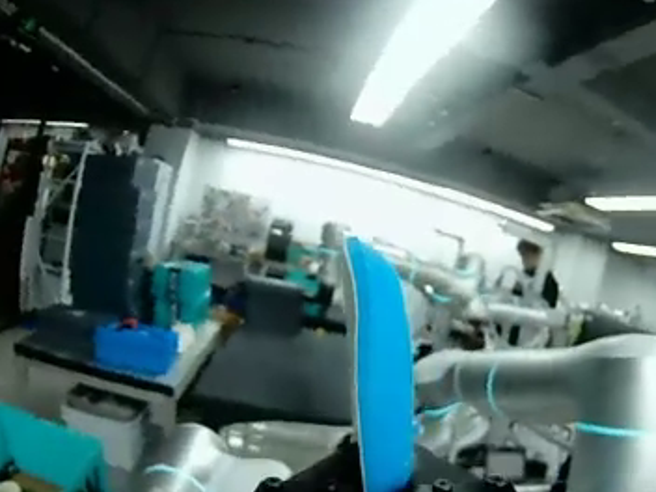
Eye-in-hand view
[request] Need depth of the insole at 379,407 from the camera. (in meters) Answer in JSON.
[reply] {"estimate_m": 0.08}
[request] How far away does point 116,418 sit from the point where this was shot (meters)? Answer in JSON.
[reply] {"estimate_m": 1.14}
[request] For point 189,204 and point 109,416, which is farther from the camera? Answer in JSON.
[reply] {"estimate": "point 189,204"}
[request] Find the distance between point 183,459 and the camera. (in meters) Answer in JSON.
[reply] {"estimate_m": 0.40}
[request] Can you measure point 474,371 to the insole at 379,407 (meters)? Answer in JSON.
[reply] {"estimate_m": 0.37}
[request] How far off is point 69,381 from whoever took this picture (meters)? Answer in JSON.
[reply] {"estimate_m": 1.22}
